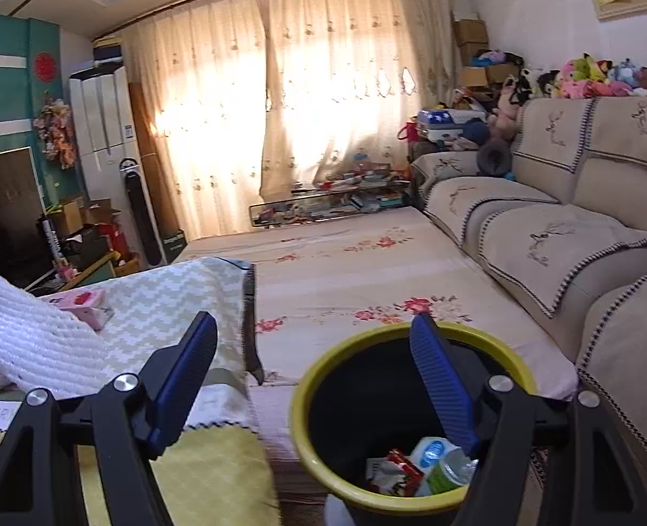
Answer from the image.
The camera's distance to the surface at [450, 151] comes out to 199.4 cm.
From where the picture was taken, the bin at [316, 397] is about 31.8 cm away.
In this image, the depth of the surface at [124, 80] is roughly 199.7 cm.
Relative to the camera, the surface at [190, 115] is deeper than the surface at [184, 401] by 239.6 cm.
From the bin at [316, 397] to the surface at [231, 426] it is 11.4 cm.
